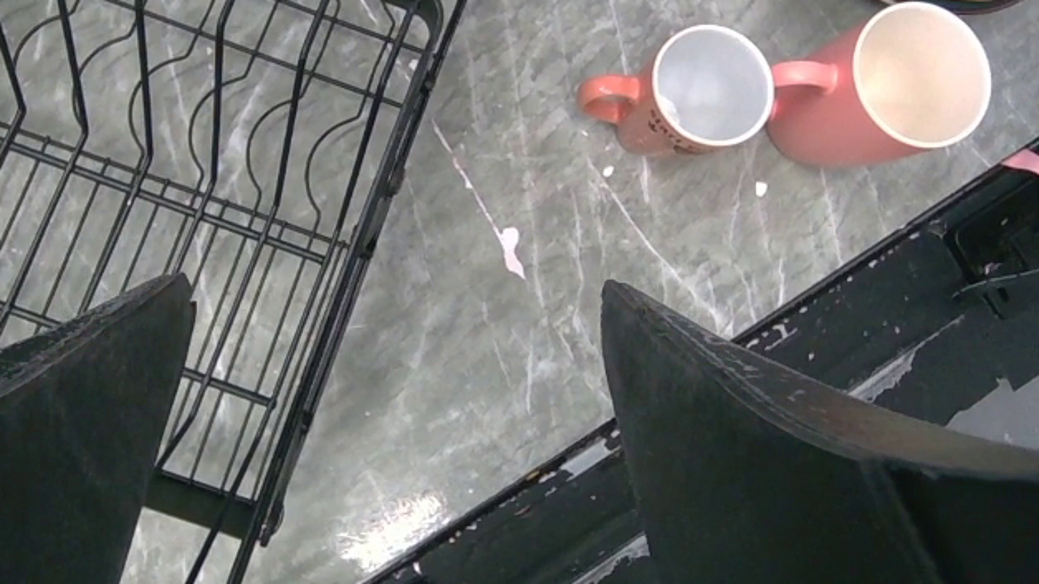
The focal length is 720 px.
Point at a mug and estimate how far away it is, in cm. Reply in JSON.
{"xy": [694, 106], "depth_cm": 44.9}
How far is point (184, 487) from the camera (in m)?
0.387
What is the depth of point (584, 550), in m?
0.427
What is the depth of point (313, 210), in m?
0.437
